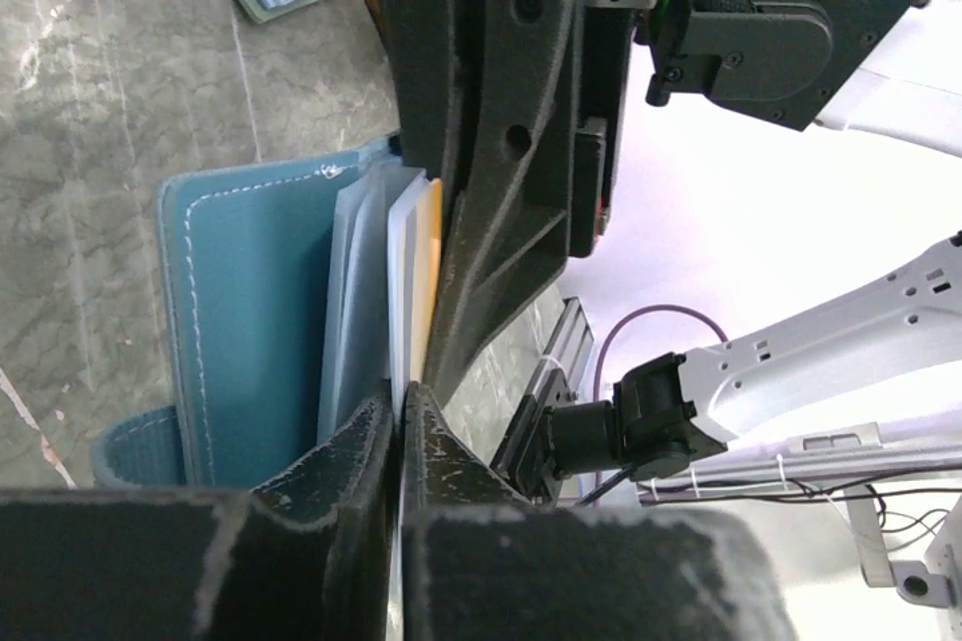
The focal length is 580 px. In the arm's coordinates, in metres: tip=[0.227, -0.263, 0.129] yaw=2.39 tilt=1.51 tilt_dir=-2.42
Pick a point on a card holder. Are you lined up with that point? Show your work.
Card holder: at (243, 221)
Spot straight below the gripper: (133, 467)
Gap right in the picture ≈ -0.056 m, after correcting for the viewing angle (in raw pixels, the point is right of the landing spot)
Gap up in the picture ≈ 0.017 m
Picture right, in the arm's axes = (cos(yaw), sin(yaw)) = (cos(2.39), sin(2.39)) = (-0.731, 0.683)
Picture up, in the arm's axes = (-sin(yaw), cos(yaw)) = (-0.683, -0.731)
Move = gap right × picture right + gap up × picture up = -0.056 × (-0.731, 0.683) + 0.017 × (-0.683, -0.731) = (0.029, -0.051) m
New position = tip + move = (0.227, -0.263) + (0.029, -0.051) = (0.256, -0.314) m
Length of the move = √(0.029² + (-0.051)²) = 0.059 m
Lined up (within 0.02 m)? 0.059 ≥ 0.02, so no
